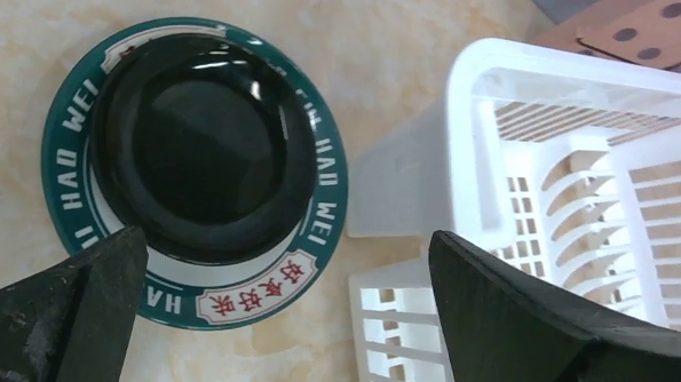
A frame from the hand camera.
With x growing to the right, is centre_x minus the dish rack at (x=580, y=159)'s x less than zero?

yes

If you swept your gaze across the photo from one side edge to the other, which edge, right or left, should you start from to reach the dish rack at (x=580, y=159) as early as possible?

right

